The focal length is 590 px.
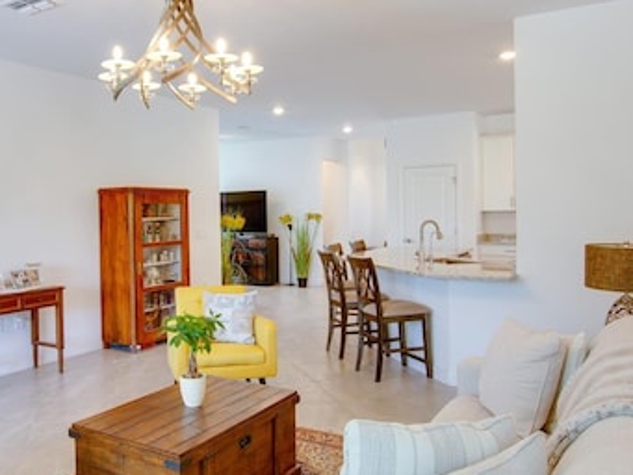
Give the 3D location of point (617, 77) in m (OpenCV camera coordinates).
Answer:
(1.96, -1.08, 4.29)

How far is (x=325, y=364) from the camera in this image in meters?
5.45

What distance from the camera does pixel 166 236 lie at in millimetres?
6305

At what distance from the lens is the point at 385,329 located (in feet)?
17.9

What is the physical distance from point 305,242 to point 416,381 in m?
5.87

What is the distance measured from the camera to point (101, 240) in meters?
5.77

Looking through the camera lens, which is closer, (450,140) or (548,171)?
(548,171)

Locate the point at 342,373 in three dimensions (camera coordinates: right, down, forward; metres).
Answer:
(0.19, 1.16, 5.15)

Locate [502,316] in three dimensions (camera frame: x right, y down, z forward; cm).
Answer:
(135, 59, 472)

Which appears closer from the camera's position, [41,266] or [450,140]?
[41,266]

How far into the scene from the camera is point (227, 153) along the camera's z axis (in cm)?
1145

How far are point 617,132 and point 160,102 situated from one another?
14.7 feet

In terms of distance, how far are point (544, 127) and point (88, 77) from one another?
4.03m

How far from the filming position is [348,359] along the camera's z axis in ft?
18.6

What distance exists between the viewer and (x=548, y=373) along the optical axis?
2609 mm

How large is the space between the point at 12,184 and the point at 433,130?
5.81 meters

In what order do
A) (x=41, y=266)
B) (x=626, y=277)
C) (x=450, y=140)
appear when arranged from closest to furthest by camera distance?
(x=626, y=277)
(x=41, y=266)
(x=450, y=140)

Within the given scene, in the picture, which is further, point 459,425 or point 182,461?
point 182,461

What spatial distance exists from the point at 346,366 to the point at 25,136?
3586mm

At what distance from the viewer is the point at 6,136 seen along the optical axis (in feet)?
15.8

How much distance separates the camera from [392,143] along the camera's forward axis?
29.2 feet

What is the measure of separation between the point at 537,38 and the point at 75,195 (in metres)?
4.18

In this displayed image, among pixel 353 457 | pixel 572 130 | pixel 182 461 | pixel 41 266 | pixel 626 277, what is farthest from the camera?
pixel 41 266
